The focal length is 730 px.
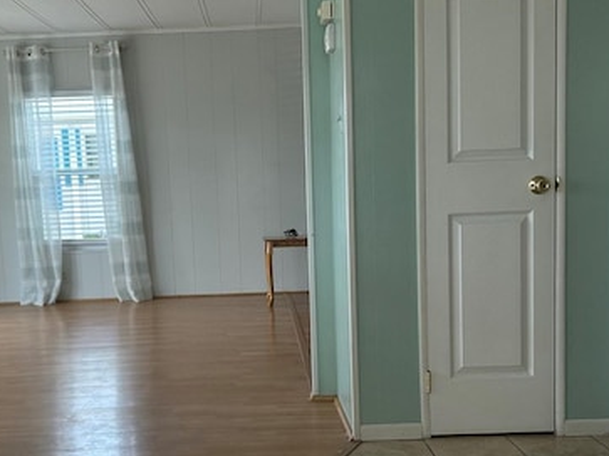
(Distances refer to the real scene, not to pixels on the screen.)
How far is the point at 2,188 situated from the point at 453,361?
5.11m

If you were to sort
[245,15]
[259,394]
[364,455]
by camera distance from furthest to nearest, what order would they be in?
[245,15], [259,394], [364,455]

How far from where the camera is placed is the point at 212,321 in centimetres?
552

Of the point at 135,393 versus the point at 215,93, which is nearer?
the point at 135,393

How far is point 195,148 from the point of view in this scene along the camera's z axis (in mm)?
6692

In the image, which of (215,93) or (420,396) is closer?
(420,396)

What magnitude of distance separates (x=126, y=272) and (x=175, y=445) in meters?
3.90

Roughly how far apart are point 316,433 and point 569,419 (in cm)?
98

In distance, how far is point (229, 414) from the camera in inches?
128

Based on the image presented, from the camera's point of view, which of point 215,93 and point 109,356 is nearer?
point 109,356

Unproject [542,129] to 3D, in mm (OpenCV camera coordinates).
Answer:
(867, -354, 2823)

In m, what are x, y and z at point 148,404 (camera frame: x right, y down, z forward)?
(-0.75, 0.86, 3.43)

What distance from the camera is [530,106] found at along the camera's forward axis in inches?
111

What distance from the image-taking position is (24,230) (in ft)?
21.1

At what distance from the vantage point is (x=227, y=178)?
22.1 feet

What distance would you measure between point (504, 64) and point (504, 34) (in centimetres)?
11

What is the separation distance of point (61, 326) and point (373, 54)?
3725 millimetres

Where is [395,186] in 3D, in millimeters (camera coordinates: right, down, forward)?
(337, -151, 2828)

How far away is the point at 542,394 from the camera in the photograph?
9.42 feet

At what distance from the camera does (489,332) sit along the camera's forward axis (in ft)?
9.32

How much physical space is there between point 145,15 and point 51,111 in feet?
4.22

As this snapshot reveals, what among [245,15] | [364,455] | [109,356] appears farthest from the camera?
[245,15]

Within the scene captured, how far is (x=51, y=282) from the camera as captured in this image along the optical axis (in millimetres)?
6560
